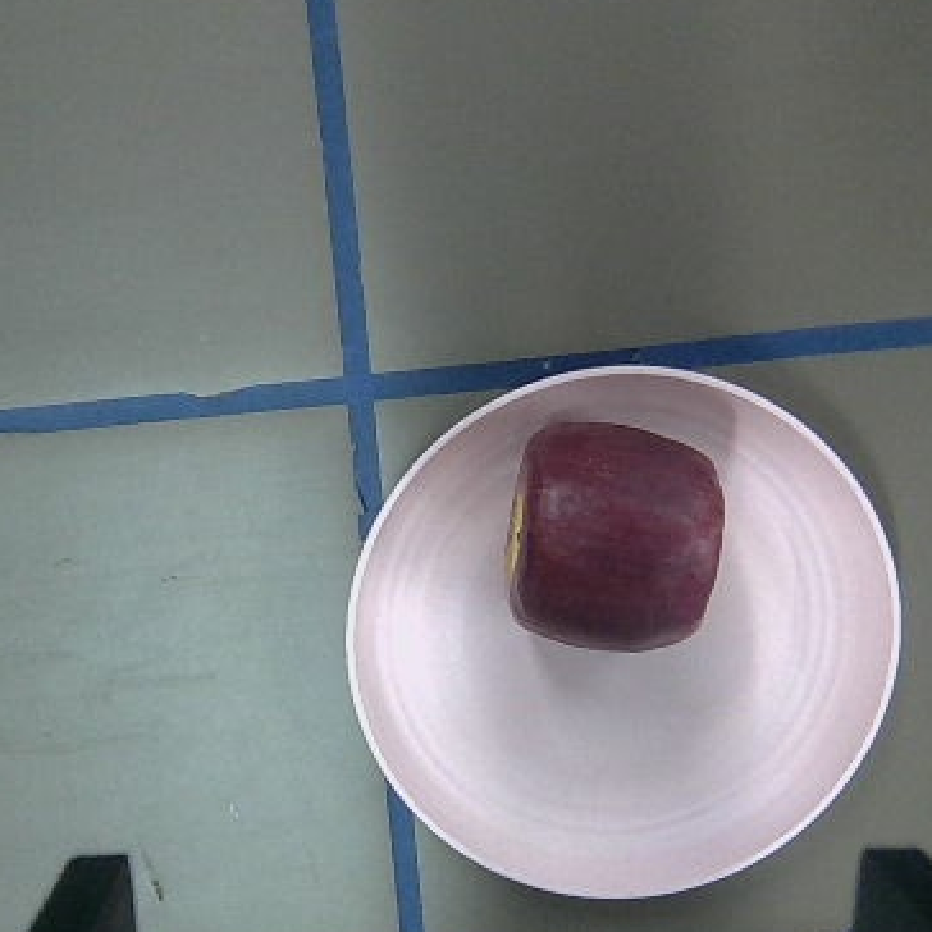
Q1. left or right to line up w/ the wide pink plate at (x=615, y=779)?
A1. Right

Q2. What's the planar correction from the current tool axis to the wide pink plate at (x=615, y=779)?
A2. 6.3 cm right, then 9.5 cm down

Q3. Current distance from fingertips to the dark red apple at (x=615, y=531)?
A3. 22.5 cm

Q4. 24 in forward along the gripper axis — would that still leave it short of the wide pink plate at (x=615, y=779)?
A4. No

